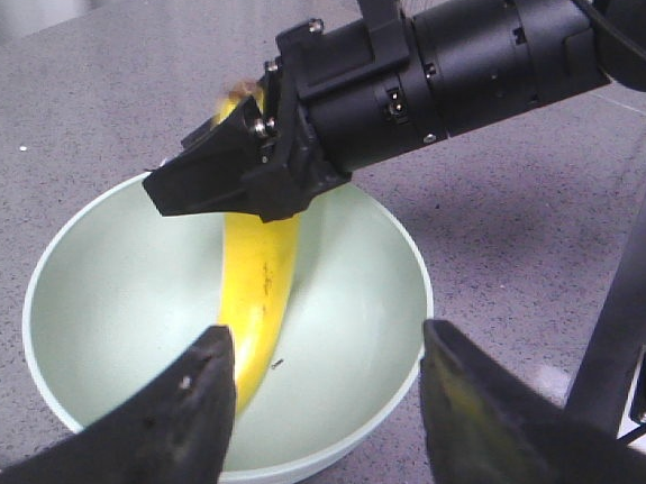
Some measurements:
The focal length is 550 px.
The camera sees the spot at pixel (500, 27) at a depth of 8.5 in.
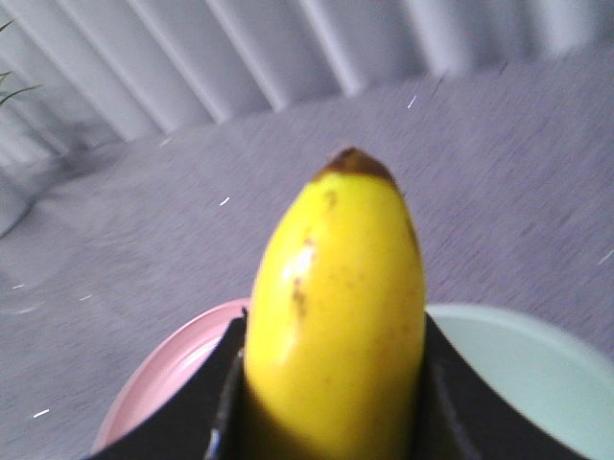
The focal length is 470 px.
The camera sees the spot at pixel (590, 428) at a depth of 7.6 in.
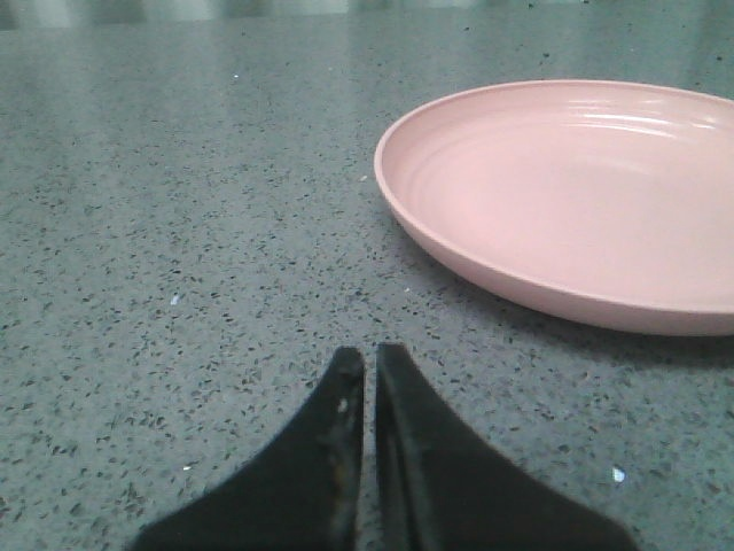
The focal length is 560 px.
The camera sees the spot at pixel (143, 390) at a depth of 6.8 in.
